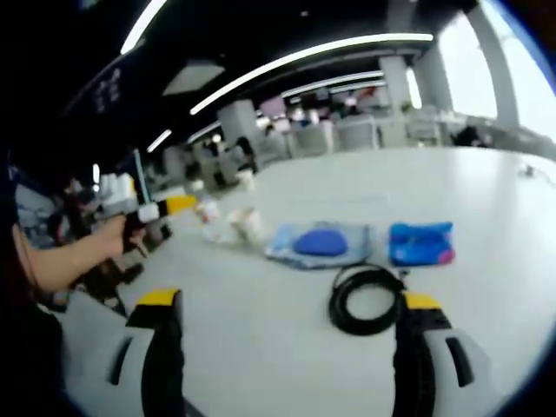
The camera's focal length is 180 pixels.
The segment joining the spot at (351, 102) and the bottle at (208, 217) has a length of 5.806 m.
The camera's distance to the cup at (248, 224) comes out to 0.397 m.
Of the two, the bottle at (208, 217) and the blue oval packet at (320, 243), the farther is the bottle.
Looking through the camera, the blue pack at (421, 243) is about 0.253 m away.
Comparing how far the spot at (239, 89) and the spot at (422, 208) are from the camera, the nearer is the spot at (422, 208).
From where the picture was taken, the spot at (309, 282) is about 0.290 m away.
